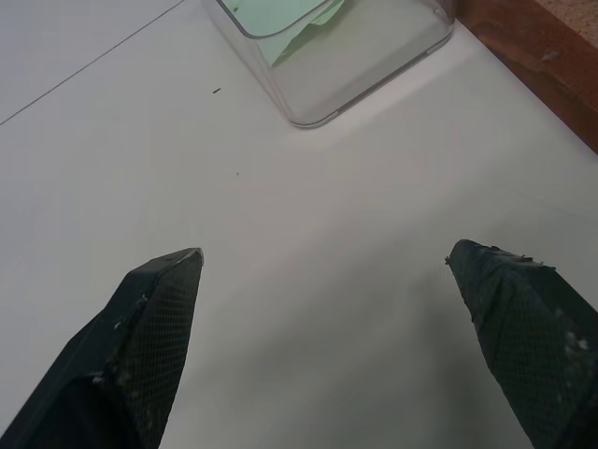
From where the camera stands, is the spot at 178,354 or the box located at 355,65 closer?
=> The spot at 178,354
